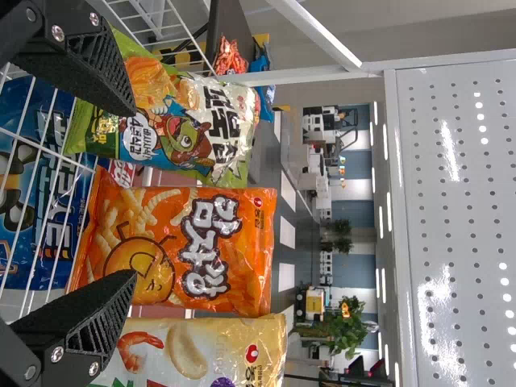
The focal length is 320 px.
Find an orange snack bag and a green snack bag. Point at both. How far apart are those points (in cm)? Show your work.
Orange snack bag: at (197, 245), depth ≈ 36.2 cm
Green snack bag: at (190, 128), depth ≈ 38.7 cm
Offset across the image ≈ 13.9 cm
Depth offset = 38.7 - 36.2 = 2.5 cm
Distance = sqrt(offset across the image^2 + depth offset^2) = sqrt(13.9^2 + 2.5^2) = 14.1 cm
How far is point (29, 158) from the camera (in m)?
0.38
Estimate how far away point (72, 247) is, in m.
0.39
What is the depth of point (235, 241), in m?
0.37
